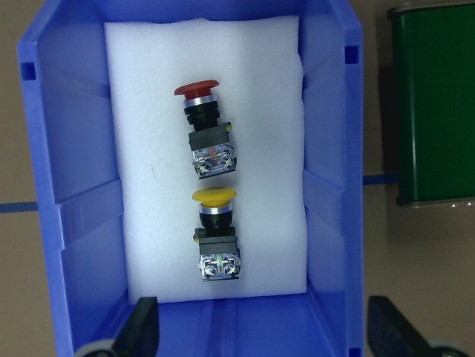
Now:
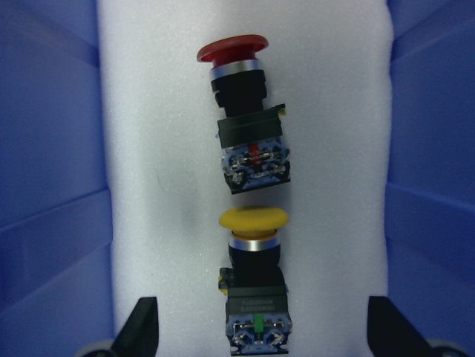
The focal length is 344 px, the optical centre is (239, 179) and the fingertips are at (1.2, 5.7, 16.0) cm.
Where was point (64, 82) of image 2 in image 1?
[90, 113]
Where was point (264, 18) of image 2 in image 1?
[219, 64]
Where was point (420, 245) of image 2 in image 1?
[318, 209]
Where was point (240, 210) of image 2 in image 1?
[206, 189]
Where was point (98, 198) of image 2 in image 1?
[113, 185]
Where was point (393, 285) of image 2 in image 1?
[309, 237]
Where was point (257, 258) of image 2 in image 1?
[217, 219]
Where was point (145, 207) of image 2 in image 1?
[144, 190]
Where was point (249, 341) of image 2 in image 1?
[214, 271]
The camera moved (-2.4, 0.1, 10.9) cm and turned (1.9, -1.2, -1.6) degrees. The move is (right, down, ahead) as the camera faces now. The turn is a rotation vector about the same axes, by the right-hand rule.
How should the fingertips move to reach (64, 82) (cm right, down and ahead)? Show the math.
Same point in image 1: (90, 113)
Lens distortion: small
With the camera's turn undone = (90, 113) rotated by (-1.9, 1.2, 1.6) degrees = (101, 121)
Parallax in y = 121 − 82 = 39 px
Pixels from centre = 121 − 179 = -58 px
Depth = (focal length × move down − pixels from centre × move ahead) / parallax = (344 × 0.1 − (-58) × 10.9) / 39 = (34.4 − (-632.2)) / 39 = 666.6 / 39 = 17.1 cm
Right of the camera = (x − centre x) × depth / focal length = (64 − 239) × 17.1 / 344 = -8.7 cm
Down from the camera = (y − centre y) × depth / focal length = (82 − 179) × 17.1 / 344 = -4.8 cm
From the fingertips = (right, down, depth) − fingertips = (-8.7, -4.8, 17.1) − (1.2, 5.7, 16.0) = (-9.9, -10.5, 1.1) cm
Is that point where the fingertips would close? no
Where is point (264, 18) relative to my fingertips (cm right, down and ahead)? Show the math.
Same point in image 1: (219, 64)
Lens distortion: small
With the camera's turn undone = (219, 64) rotated by (-1.9, 1.2, 1.6) degrees = (229, 76)
Parallax in y = 76 − 18 = 58 px
Pixels from centre = 76 − 179 = -103 px
Depth = (focal length × move down − pixels from centre × move ahead) / parallax = (344 × 0.1 − (-103) × 10.9) / 58 = (34.4 − (-1122.7)) / 58 = 1157.1 / 58 = 19.9 cm
Right of the camera = (x − centre x) × depth / focal length = (264 − 239) × 19.9 / 344 = 1.4 cm
Down from the camera = (y − centre y) × depth / focal length = (18 − 179) × 19.9 / 344 = -9.3 cm
From the fingertips = (right, down, depth) − fingertips = (1.4, -9.3, 19.9) − (1.2, 5.7, 16.0) = (0.2, -15.0, 3.9) cm
Is that point where the fingertips would close? no
